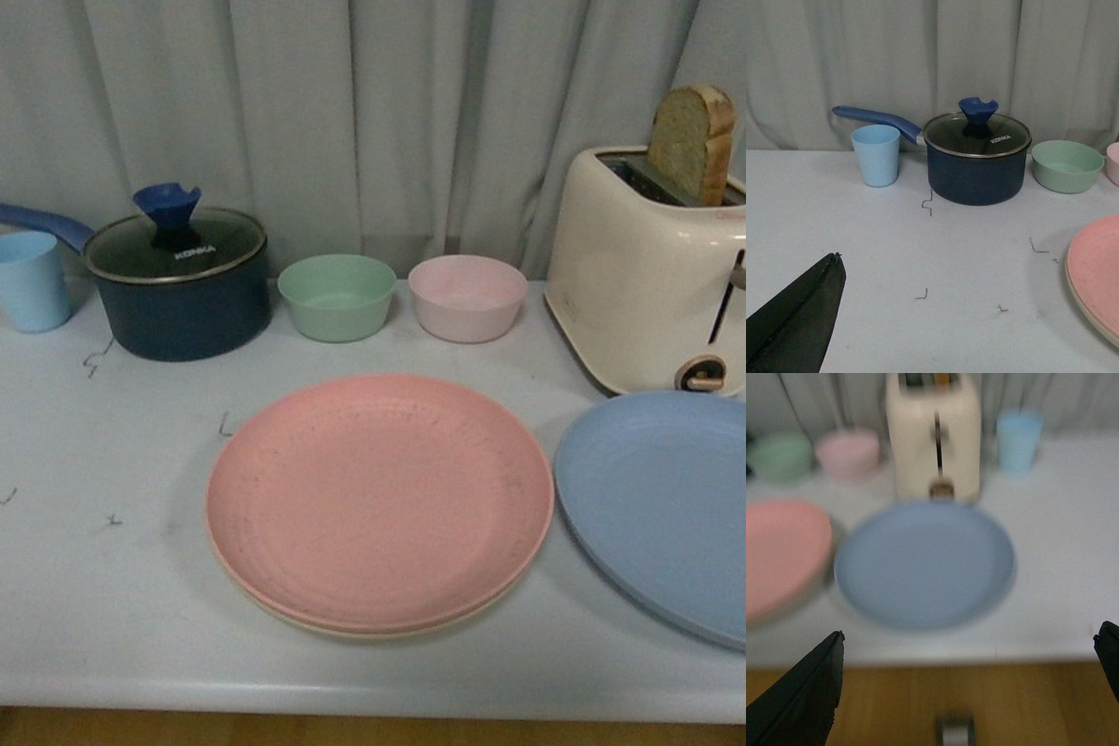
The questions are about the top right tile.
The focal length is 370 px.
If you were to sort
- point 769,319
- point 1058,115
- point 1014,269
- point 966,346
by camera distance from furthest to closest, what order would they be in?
point 1058,115
point 1014,269
point 966,346
point 769,319

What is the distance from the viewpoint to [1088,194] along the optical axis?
59.2cm

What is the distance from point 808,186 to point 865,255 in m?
0.20

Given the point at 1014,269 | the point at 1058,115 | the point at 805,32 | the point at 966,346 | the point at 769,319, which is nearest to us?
the point at 769,319

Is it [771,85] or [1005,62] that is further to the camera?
[771,85]

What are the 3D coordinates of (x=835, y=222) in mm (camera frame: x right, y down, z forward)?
(-139, 52, 545)

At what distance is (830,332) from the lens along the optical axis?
96 millimetres

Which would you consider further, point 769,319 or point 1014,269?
point 1014,269

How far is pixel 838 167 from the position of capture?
0.68 metres

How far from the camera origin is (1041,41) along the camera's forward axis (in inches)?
21.96

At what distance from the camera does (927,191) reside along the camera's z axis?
0.61 metres

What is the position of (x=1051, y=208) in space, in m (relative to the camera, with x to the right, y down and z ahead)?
(0.181, 0.034, 0.561)

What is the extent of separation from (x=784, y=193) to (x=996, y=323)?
1.309 feet

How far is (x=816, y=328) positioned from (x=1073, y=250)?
0.40 metres

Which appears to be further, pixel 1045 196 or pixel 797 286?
pixel 1045 196

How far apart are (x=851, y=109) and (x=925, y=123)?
12.9cm

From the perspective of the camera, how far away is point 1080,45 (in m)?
0.56

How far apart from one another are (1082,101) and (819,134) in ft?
1.54

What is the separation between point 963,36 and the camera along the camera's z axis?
566mm

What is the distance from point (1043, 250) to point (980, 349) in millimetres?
170

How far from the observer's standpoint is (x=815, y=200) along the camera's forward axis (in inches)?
23.35

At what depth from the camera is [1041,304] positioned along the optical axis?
40.7 cm

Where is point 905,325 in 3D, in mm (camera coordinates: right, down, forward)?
(-28, 144, 391)
